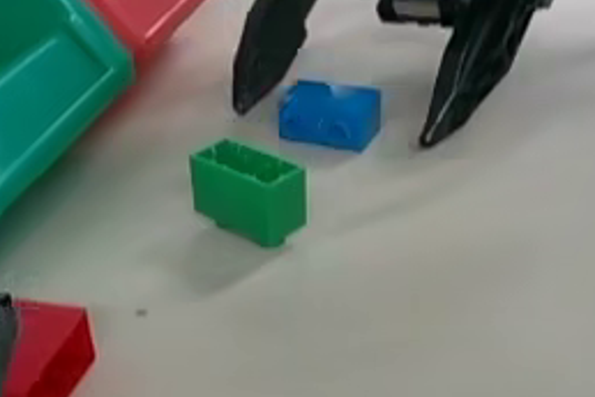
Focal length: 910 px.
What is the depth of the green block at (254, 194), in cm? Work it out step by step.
Actual span ≈ 3.8 cm
Opposite edges: (191, 167), (305, 216)
Apparent span = √((305 − 191)² + (216 − 167)²) = 124 px
Distance = focal length × actual span ÷ apparent span = 910 × 3.8 ÷ 124 = 27.9 cm
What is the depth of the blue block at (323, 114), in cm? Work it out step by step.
Actual span ≈ 3.3 cm
Opposite edges: (282, 109), (378, 122)
Apparent span = √((378 − 282)² + (122 − 109)²) = 97 px
Distance = focal length × actual span ÷ apparent span = 910 × 3.3 ÷ 97 = 31.0 cm
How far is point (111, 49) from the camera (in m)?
0.304
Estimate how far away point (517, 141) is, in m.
0.309
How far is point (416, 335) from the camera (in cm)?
22.6
